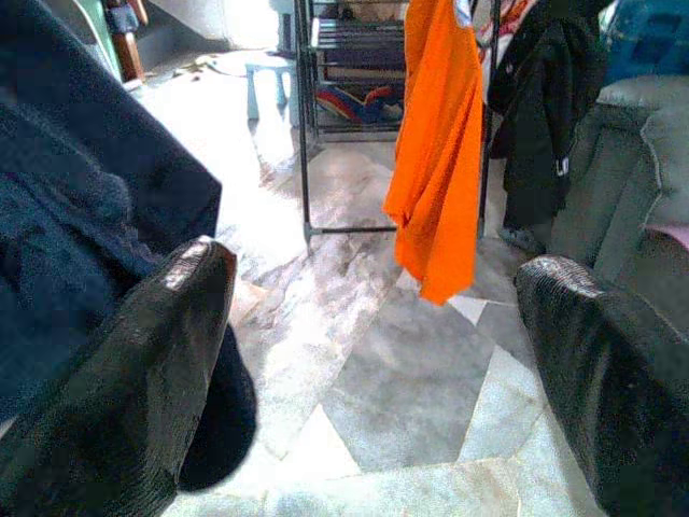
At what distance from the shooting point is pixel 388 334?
39.70 inches

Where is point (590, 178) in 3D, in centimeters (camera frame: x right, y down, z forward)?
(52.8, -16.0, 92.6)

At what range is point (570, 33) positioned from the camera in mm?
649

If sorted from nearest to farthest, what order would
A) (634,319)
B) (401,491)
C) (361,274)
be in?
(634,319) < (401,491) < (361,274)

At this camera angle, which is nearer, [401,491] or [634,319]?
[634,319]

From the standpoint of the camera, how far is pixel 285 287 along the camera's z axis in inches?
44.61

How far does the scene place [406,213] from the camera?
0.809 meters

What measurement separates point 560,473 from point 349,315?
0.527 meters

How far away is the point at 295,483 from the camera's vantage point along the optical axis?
0.766m

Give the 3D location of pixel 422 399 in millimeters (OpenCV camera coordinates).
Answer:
(161, 296, 885)

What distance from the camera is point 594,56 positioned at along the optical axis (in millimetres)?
673

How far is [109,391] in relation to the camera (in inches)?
2.26

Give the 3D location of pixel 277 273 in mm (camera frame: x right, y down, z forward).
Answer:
(-178, 53, 1178)

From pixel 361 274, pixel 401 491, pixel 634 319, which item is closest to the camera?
pixel 634 319

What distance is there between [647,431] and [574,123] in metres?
0.769

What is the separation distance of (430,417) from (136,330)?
0.874 m

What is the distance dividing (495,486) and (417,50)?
0.770 m

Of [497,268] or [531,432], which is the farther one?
[497,268]

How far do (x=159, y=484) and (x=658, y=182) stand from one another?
832 millimetres

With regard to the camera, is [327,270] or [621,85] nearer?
[621,85]

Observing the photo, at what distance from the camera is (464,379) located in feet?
3.018

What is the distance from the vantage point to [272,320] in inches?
41.20
